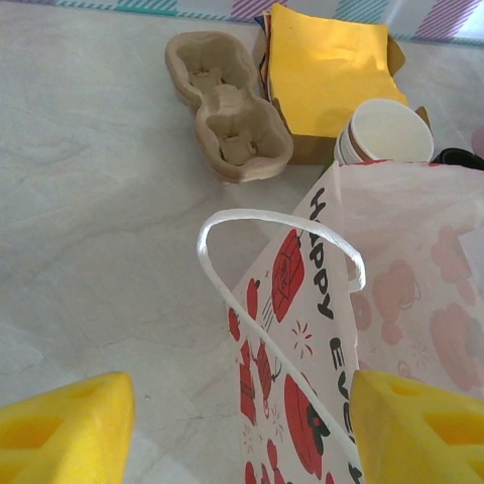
Does aligning the hand with the bag located at [431, 296] involve moving right? Answer yes or no.
Yes
how far till the fingertips are even with the bag located at [431, 296]
Report lengths in inches.
Around 6.9 inches
Looking at the image, how far left or right of the fingertips is the brown cup carrier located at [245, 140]? Report lengths in inches.
0.4 inches to the right
Ignoring left-right and up-down, how far ahead of the fingers along the tool axis is the brown cup carrier? Report lengths in inches.
Around 17.2 inches
